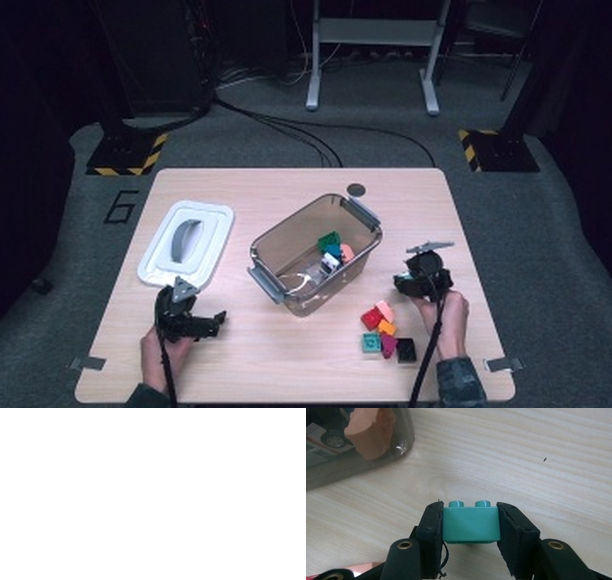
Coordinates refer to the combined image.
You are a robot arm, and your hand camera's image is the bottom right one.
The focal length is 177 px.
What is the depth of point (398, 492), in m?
0.156
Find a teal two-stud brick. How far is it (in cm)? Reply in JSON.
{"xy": [470, 523], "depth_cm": 9.4}
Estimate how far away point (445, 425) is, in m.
0.178
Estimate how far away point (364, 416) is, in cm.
13.0
